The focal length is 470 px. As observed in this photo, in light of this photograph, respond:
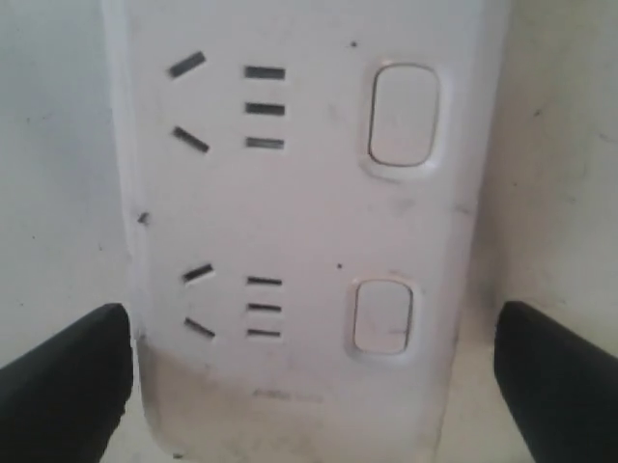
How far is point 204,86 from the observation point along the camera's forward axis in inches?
3.09

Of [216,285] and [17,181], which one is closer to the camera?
[216,285]

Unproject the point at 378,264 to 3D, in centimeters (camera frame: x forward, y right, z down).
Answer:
(8.4, 1.3, 1.0)

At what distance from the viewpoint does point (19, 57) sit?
4.77 inches

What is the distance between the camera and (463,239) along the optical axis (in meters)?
0.083

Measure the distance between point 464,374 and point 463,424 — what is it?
1.7 centimetres

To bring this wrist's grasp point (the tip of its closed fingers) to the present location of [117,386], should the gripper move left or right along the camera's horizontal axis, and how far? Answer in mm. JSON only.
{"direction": "left", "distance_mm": 45}

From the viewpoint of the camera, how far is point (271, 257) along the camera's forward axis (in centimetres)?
8.6

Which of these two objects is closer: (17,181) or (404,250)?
(404,250)

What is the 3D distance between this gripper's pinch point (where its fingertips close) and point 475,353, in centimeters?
4.8

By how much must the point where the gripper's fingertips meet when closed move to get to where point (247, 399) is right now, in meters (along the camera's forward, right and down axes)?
(-0.023, -0.014, 0.006)

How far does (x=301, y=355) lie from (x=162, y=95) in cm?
5.4

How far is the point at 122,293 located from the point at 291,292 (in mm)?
76

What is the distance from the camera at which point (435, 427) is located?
0.096 m

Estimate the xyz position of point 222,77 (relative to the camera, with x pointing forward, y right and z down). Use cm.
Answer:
(7.8, -1.4, -2.2)

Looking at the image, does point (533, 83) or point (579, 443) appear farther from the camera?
point (533, 83)

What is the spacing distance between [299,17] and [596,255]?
0.315ft

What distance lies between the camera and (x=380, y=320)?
0.087 m

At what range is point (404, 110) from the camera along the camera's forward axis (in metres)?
0.076

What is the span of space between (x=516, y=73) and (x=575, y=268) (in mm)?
52

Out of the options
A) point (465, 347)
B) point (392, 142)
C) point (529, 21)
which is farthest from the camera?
point (465, 347)

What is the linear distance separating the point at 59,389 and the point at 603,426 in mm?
95

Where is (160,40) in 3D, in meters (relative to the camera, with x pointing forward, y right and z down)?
(0.077, -0.024, -0.027)

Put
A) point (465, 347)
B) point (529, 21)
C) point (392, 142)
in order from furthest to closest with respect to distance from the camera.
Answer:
point (465, 347) > point (529, 21) > point (392, 142)

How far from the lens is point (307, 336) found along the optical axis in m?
0.090

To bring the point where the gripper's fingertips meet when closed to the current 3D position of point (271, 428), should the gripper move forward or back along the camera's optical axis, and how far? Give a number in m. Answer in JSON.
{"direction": "back", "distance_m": 0.022}

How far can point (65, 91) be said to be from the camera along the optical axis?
0.402 feet
